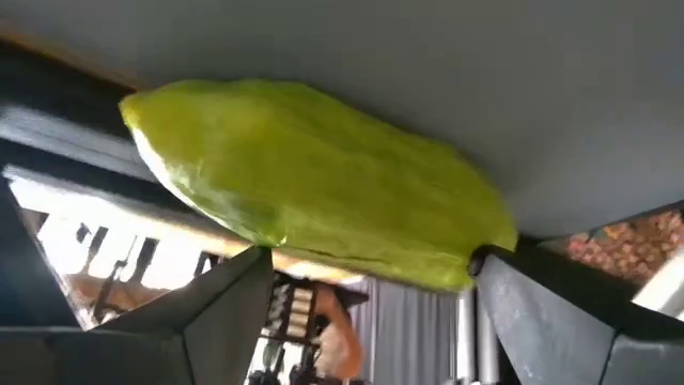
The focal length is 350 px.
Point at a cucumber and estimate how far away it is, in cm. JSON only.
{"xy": [322, 182], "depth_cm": 8.6}
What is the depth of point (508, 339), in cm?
8.8
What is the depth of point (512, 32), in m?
0.07
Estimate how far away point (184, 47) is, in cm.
8.0
